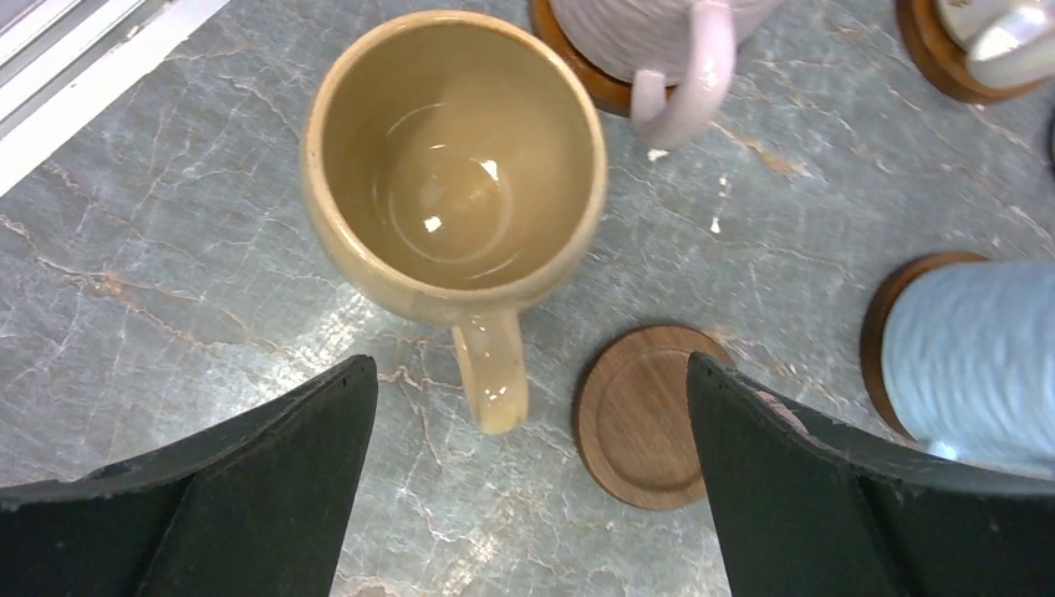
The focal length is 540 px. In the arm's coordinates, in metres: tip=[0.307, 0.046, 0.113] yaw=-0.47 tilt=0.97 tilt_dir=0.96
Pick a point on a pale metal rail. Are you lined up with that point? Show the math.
Pale metal rail: pixel (72, 70)
Going straight down, the gripper lands at: (517, 364)
Gap right in the picture ≈ -0.172 m
Gap up in the picture ≈ 0.119 m
Picture right, in the arm's axes = (cos(yaw), sin(yaw)) = (cos(-0.47), sin(-0.47)) = (0.892, -0.453)
Picture up, in the arm's axes = (-sin(yaw), cos(yaw)) = (0.453, 0.892)
Move = gap right × picture right + gap up × picture up = -0.172 × (0.892, -0.453) + 0.119 × (0.453, 0.892) = (-0.100, 0.184) m
New position = tip + move = (0.307, 0.046) + (-0.100, 0.184) = (0.207, 0.230) m
Length of the move = √((-0.100)² + 0.184²) = 0.209 m
Lined up (within 0.02 m)? 0.209 ≥ 0.02, so no
